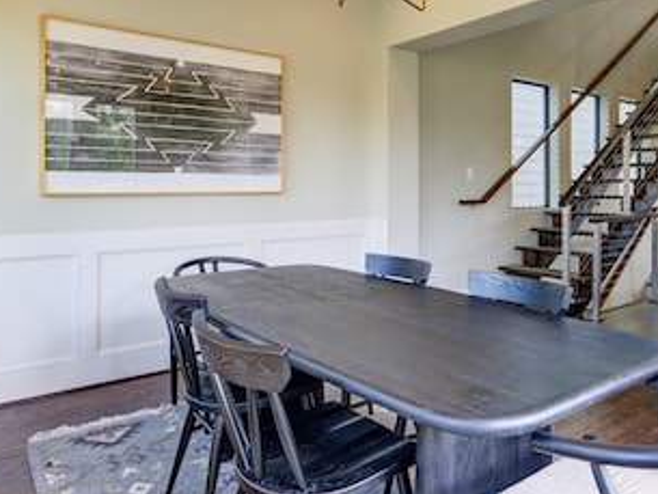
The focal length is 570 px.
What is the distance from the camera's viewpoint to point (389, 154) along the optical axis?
4280mm

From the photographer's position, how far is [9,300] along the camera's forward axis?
323 cm

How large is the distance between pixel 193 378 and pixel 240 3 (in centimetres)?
264

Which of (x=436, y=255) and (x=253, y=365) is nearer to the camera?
(x=253, y=365)

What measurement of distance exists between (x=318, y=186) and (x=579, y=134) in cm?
359

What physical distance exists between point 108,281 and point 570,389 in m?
2.87

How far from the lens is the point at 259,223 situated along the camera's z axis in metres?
3.97

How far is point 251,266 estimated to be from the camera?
336 cm

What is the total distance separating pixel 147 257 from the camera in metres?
3.58

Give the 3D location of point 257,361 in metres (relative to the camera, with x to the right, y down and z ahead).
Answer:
(-0.16, 0.26, 1.38)

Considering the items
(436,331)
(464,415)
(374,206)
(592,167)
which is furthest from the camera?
(592,167)

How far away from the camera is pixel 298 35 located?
3.99m

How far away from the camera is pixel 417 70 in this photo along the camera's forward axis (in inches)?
176

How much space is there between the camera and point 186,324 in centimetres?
191

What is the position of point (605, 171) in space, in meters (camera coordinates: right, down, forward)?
(2.71, -0.74, 5.27)

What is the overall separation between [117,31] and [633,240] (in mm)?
4488

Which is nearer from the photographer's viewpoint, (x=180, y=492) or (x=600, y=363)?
(x=600, y=363)

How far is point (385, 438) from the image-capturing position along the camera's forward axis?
169 centimetres

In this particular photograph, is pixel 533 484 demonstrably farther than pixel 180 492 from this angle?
No

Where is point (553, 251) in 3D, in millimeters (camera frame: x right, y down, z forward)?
(2104, 25, 5155)

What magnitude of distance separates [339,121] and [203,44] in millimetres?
1151

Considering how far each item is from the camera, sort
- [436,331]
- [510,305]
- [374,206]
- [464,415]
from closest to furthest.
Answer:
[464,415]
[436,331]
[510,305]
[374,206]

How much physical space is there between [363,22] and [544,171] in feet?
8.78
